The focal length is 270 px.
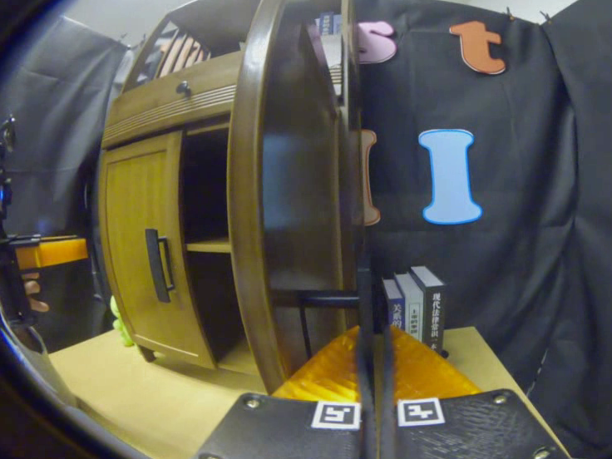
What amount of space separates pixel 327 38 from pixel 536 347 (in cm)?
117.8

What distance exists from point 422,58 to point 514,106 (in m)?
0.349

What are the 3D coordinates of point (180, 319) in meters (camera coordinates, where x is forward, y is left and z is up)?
(0.459, 0.256, -0.197)

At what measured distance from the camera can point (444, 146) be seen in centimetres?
62.7

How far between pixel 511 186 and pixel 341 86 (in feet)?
1.876

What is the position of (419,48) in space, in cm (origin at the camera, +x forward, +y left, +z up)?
(63.5, -33.2, 69.0)

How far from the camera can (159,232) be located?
44.5cm

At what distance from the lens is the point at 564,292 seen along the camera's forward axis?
1.724 ft

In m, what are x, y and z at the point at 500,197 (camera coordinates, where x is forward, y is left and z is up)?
(0.579, -0.522, 0.097)

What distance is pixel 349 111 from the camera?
0.350m

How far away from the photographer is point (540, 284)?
0.555 metres

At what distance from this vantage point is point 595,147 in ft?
1.194

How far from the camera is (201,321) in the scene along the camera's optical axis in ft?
1.519

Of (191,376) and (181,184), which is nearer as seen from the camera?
(181,184)

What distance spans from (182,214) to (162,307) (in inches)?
8.62

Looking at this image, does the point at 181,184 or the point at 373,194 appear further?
the point at 373,194

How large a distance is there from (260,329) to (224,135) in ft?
1.382

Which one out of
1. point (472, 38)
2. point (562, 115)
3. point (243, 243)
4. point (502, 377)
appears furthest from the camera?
point (472, 38)

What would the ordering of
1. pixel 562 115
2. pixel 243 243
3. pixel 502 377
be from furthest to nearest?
1. pixel 562 115
2. pixel 502 377
3. pixel 243 243

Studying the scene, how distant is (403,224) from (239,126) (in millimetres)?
652

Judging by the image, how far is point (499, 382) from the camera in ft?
1.167

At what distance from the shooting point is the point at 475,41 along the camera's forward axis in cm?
56.1
